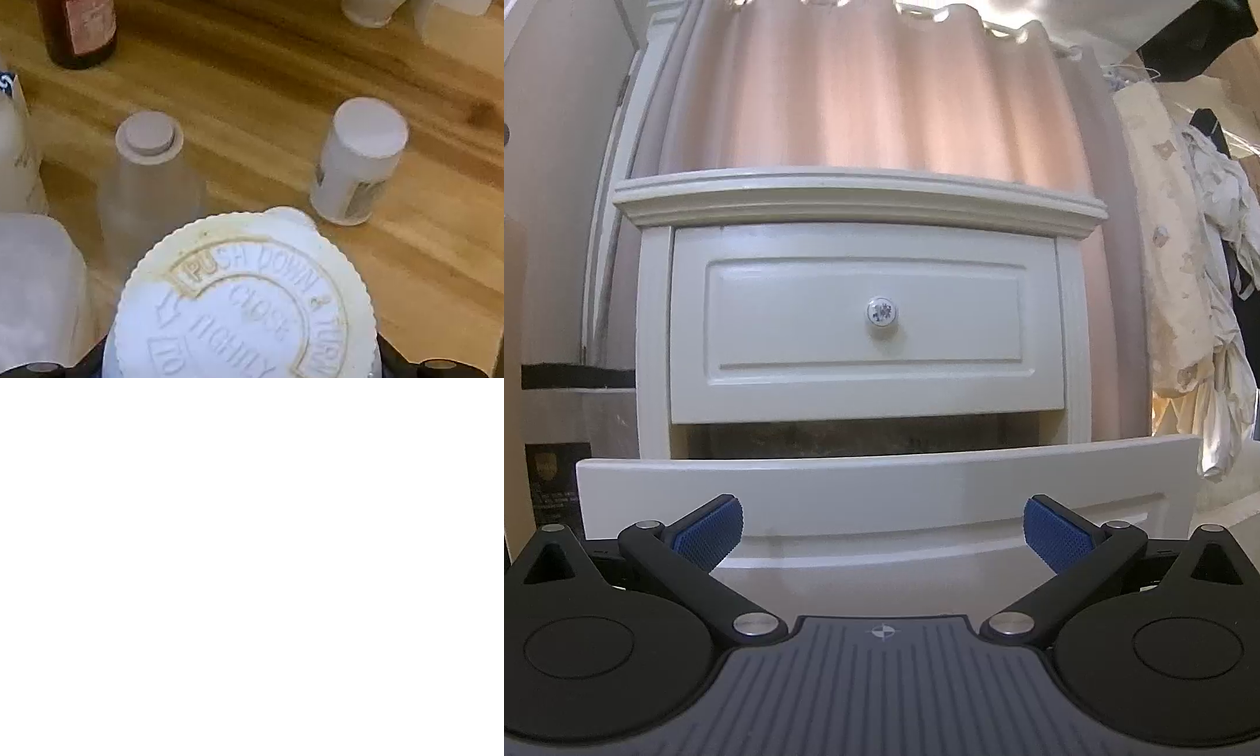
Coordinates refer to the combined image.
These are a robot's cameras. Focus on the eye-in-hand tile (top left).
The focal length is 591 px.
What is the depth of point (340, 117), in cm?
25.0
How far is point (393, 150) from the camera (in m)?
0.243
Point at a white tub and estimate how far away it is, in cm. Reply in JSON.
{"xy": [8, 292], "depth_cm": 17.1}
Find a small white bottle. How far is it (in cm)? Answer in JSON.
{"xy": [357, 161], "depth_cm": 24.5}
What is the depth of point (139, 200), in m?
0.217
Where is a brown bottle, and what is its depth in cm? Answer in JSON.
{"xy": [75, 2], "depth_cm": 28.8}
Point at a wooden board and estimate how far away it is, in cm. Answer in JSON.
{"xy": [321, 46], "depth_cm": 35.8}
